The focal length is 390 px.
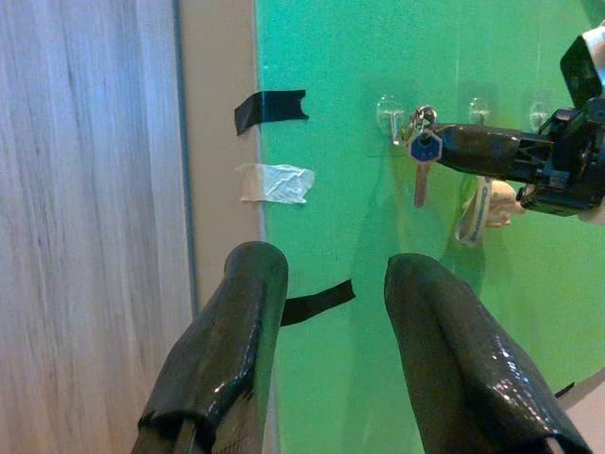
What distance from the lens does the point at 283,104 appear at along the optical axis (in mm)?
201

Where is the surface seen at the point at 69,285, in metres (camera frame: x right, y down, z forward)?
(-0.186, 0.045, 0.297)

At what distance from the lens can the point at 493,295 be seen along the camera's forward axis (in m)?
0.296

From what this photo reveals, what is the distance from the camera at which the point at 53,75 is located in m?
0.273

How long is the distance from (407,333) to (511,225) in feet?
0.833

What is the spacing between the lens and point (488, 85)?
260mm

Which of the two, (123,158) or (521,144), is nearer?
(521,144)

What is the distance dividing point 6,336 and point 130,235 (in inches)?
4.46

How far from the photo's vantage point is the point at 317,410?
0.233 metres

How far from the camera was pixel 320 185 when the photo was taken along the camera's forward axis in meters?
0.215

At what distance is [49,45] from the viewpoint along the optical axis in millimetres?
270

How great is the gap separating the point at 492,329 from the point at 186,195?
30.2 centimetres

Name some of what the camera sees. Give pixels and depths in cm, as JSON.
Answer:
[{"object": "blue-headed key", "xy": [422, 151], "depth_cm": 23.0}]

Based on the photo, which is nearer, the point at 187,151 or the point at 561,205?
the point at 561,205

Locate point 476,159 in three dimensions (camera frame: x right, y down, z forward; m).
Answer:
(0.101, -0.040, 0.223)

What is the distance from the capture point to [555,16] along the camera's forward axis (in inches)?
11.56

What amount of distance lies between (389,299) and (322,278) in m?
0.129

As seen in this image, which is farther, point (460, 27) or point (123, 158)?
point (123, 158)
